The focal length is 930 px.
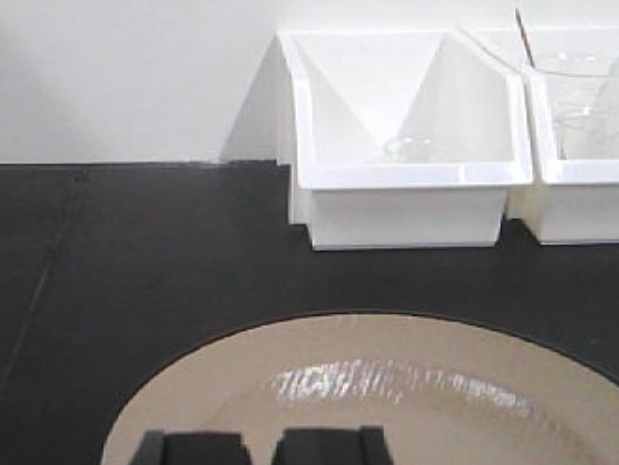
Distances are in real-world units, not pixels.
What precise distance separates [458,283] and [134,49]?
0.361 m

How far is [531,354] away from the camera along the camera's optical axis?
419mm

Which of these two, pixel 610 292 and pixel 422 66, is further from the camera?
pixel 422 66

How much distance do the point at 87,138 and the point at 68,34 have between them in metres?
0.090

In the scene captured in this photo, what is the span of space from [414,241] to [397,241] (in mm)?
12

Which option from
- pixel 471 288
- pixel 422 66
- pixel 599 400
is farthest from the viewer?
pixel 422 66

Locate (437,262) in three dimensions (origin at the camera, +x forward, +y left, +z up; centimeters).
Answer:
(62.5, -8.5, -2.0)

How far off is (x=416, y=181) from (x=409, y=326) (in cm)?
18.5

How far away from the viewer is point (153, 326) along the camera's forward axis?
53.7 centimetres

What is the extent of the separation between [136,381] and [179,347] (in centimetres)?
4.0

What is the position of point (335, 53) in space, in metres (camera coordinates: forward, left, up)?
(0.799, -0.022, 0.152)

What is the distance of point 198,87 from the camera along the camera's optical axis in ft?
2.648

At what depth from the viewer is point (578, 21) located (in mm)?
821

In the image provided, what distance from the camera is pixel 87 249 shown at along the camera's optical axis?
637 millimetres

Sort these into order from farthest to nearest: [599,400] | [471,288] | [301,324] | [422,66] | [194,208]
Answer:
1. [422,66]
2. [194,208]
3. [471,288]
4. [301,324]
5. [599,400]

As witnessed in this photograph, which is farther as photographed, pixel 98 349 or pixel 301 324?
pixel 98 349

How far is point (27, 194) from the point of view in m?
0.737

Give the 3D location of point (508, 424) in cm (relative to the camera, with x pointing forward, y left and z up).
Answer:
(39.3, -8.3, -8.0)

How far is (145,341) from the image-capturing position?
520mm

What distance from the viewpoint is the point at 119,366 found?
1.624ft

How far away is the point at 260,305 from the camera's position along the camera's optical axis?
1.842 ft

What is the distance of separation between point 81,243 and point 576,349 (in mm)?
336

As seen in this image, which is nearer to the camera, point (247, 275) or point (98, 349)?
point (98, 349)
